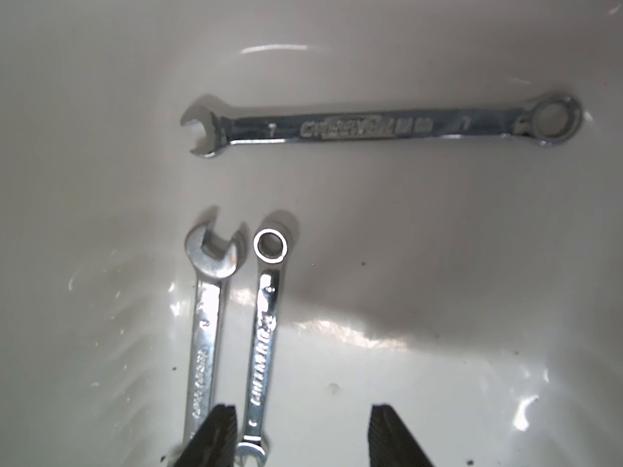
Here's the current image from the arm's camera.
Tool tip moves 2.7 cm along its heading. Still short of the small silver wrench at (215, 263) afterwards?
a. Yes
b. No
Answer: a. Yes
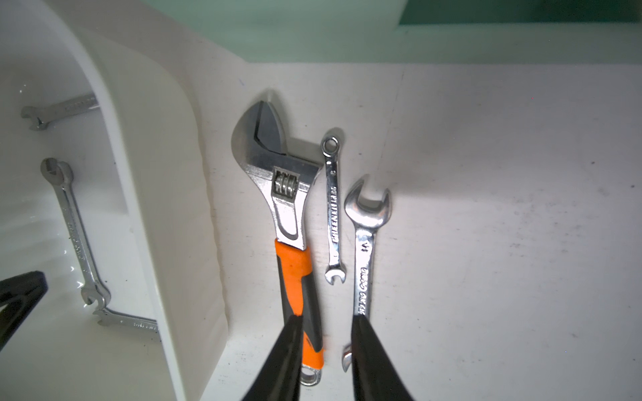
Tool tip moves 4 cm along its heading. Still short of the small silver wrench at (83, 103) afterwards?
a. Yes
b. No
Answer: a. Yes
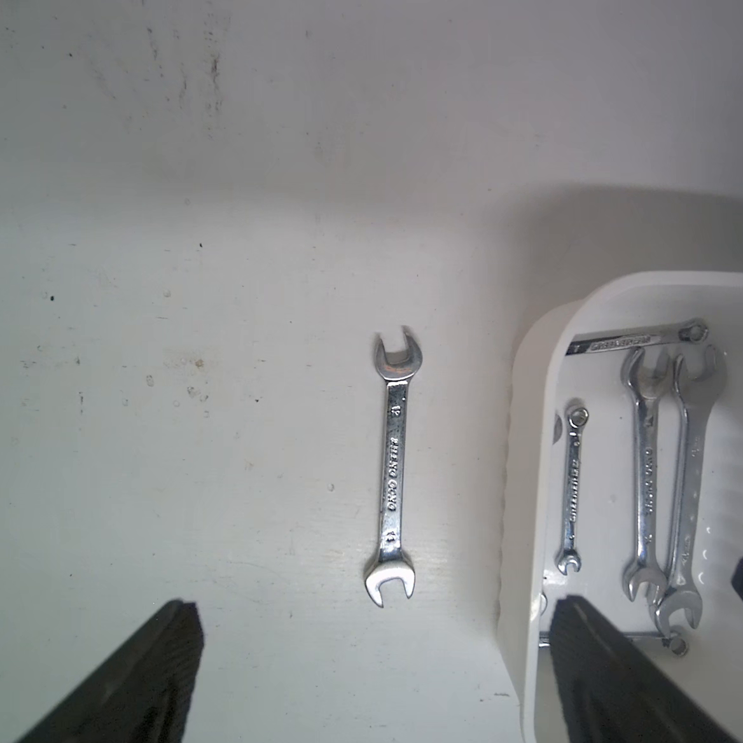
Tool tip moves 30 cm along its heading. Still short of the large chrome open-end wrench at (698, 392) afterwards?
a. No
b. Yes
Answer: a. No
